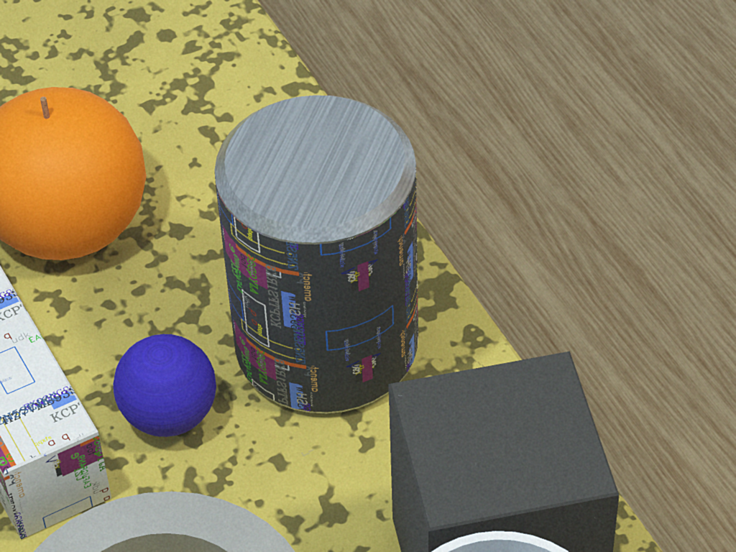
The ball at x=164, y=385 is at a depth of 81.6 cm.
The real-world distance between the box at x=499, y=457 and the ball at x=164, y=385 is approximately 15.1 cm.
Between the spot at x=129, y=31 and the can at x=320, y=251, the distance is 26.4 cm.
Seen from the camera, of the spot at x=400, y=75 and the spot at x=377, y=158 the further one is the spot at x=400, y=75.
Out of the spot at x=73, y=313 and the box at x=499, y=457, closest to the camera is the box at x=499, y=457.
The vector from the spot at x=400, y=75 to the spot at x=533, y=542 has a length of 124.6 cm.
